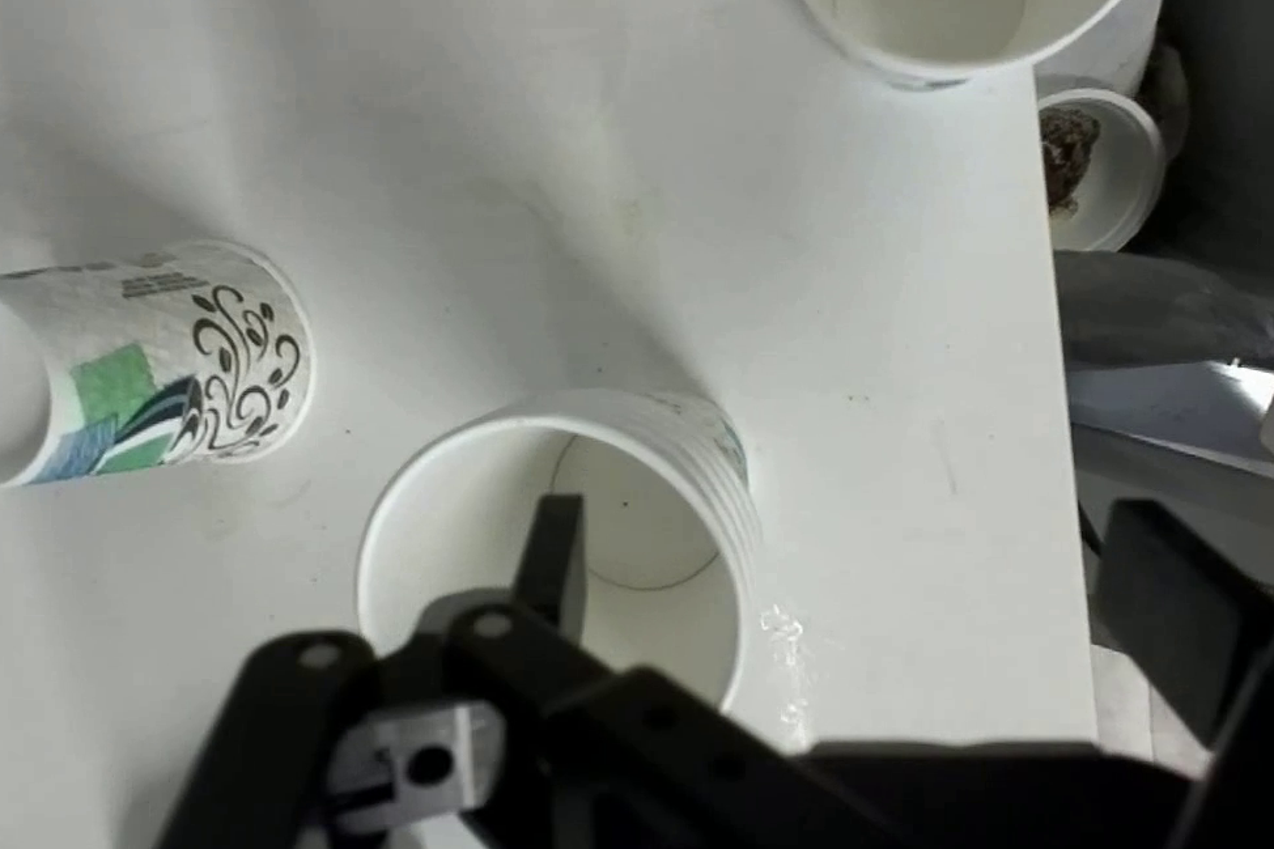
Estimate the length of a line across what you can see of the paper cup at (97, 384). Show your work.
Real size ≈ 6.5 cm
Opposite edges: (84, 266), (107, 473)
Size in the image = √((107 - 84)² + (473 - 266)²) = 208 px
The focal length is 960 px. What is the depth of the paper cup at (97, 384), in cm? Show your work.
Depth = focal length × real size / size in the image = 960 × 6.5 / 208 = 30.0 cm
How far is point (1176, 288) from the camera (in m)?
0.621
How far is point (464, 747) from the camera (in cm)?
11.5
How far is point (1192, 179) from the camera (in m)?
0.755
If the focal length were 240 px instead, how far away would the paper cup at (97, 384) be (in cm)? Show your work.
Depth = focal length × real size / size in the image = 240 × 6.5 / 208 = 7.5 cm
